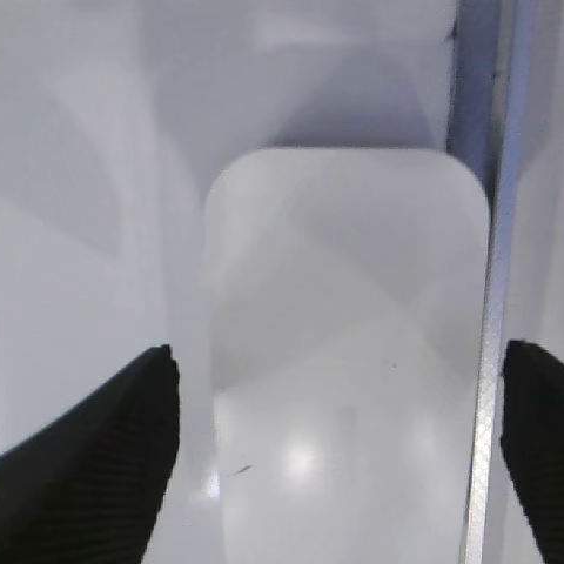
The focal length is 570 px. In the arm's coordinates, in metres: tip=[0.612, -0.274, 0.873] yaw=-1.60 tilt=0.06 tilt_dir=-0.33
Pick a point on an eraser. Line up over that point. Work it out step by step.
Eraser: pixel (342, 270)
Going straight down, the gripper lands at: (337, 354)
Error right in the image ~ 0.001 m
Error up in the image ~ 0.021 m
Image right, in the arm's axes = (cos(yaw), sin(yaw)) = (cos(-1.60), sin(-1.60)) = (-0.029, -1.000)
Image up, in the arm's axes = (-sin(yaw), cos(yaw)) = (1.000, -0.029)
Move = error right * image right + error up * image up = 0.001 * (-0.029, -1.000) + 0.021 * (1.000, -0.029) = (0.021, -0.002) m
New position = tip + move = (0.612, -0.274) + (0.021, -0.002) = (0.633, -0.276) m
Distance to move = sqrt(0.021**2 + (-0.002)**2) = 0.021 m
Already lined up (within 0.02 m)? 0.021 >= 0.02, so no
